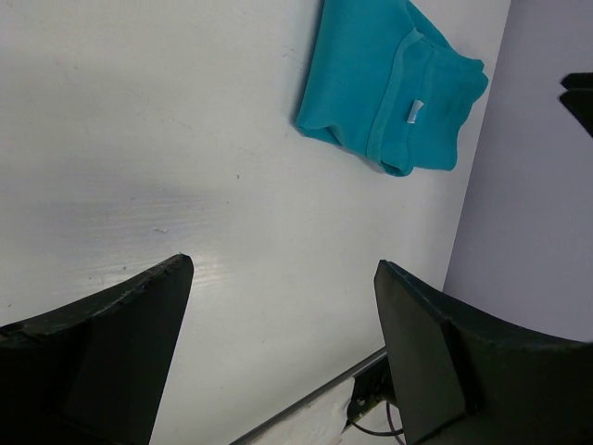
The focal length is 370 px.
Q1. Quick one: fingertip distance to the small white tag at 419,104?
A1. About 332 millimetres straight-line.

Q2. left shift needed to align gripper with the teal cloth at 382,57? (Y/N)
A2. N

Q3. After going 500 millimetres forward, am I still short of the teal cloth at 382,57? (Y/N)
A3. N

